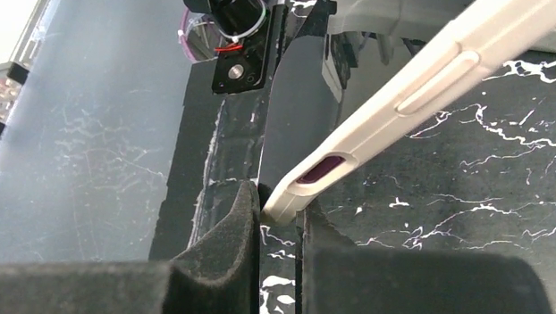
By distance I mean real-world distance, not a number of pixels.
Question: Please compute the straight-line distance between point column 479, row 57 and point column 13, row 182. Roughly is fine.
Answer: 677 millimetres

Question: What's the depth to point column 479, row 57? Roughly is fine.
Answer: 58 millimetres

Question: From where this photo was taken, how far away is point column 300, row 215? Roughly is fine.
Answer: 111 millimetres

Question: Estimate, in the real 3D scene, the distance from point column 249, row 210 to point column 74, row 50. Roughly is fine.
Answer: 679 millimetres

Question: Kindly provide the distance between point column 502, row 231 and point column 300, row 215. Roughly is fine.
Answer: 238 millimetres

